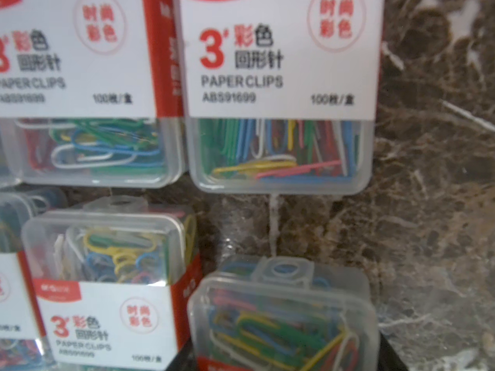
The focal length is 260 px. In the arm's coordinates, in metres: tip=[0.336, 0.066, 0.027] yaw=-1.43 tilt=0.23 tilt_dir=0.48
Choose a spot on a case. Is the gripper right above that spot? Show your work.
Case: pixel (314, 358)
Spot straight below the gripper: (287, 343)
Offset right in the picture ≈ 0.009 m
Offset up in the picture ≈ 0.017 m (as if seen from straight overhead; perspective puts the point's pixel below the landing spot)
Picture right, in the arm's axes = (cos(yaw), sin(yaw)) = (cos(-1.43), sin(-1.43)) = (0.140, -0.990)
Picture up, in the arm's axes = (-sin(yaw), cos(yaw)) = (0.990, 0.140)
Move = offset right × picture right + offset up × picture up = 0.009 × (0.140, -0.990) + 0.017 × (0.990, 0.140) = (0.018, -0.007) m
Target = tip + move = (0.336, 0.066) + (0.018, -0.007) = (0.354, 0.059) m
Length of the move = √(0.018² + (-0.007)²) = 0.019 m
Lined up (within 0.02 m)? 0.019 < 0.02, so yes
